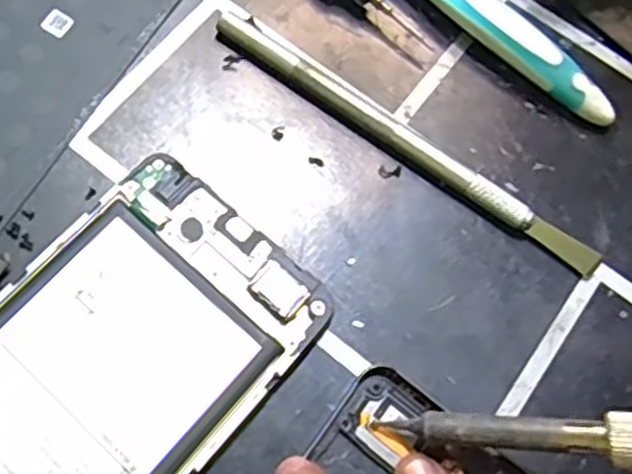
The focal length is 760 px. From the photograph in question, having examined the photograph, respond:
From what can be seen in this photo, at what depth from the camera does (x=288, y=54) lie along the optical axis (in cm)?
24.7

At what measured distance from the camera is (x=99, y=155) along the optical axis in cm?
23.2

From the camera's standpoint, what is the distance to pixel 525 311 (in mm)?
239

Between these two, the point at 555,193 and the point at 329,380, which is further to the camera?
the point at 555,193

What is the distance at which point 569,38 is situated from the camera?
0.898ft

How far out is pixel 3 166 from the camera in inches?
8.86

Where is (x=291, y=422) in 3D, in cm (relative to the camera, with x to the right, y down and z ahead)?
(-0.8, 5.1, 21.8)

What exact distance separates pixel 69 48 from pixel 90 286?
0.274ft

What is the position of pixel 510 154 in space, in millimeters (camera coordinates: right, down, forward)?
(62, -27, 254)

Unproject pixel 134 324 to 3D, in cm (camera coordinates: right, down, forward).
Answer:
(-5.1, 2.4, 21.1)

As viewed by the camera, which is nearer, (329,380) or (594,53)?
(329,380)

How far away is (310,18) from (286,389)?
0.410 ft

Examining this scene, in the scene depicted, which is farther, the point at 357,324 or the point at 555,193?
the point at 555,193

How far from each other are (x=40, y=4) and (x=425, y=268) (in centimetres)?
15.3

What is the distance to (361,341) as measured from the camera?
0.227 metres

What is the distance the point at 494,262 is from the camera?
0.795ft

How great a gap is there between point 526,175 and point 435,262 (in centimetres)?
4.4

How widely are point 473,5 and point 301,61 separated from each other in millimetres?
60

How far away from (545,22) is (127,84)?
148 mm

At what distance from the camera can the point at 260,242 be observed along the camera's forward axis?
0.734ft

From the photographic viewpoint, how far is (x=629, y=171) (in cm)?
25.9
